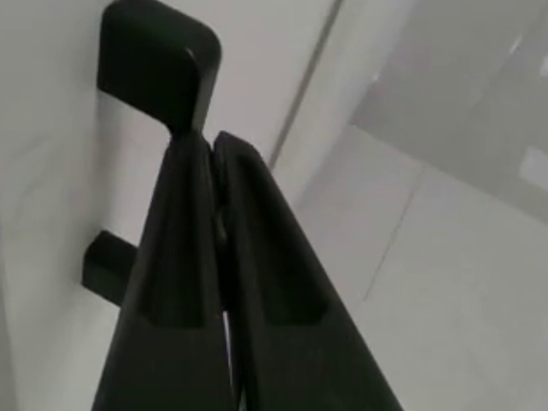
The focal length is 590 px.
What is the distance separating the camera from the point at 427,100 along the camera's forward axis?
110.2cm

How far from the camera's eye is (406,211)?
104.4 centimetres

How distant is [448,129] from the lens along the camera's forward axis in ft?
3.68

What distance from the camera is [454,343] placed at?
2.982ft

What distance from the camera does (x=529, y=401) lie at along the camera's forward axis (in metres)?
0.88

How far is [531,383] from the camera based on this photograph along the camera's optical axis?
0.90 meters

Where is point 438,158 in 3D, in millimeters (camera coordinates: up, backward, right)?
(91, -1152, 301)

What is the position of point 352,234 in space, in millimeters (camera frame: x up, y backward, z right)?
(-47, -987, 122)

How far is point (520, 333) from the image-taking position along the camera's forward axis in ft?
3.13

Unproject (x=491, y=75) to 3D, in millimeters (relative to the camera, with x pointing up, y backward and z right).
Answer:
(221, -1039, 361)

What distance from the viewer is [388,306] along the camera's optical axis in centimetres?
91.7

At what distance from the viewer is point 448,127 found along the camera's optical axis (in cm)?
111.9
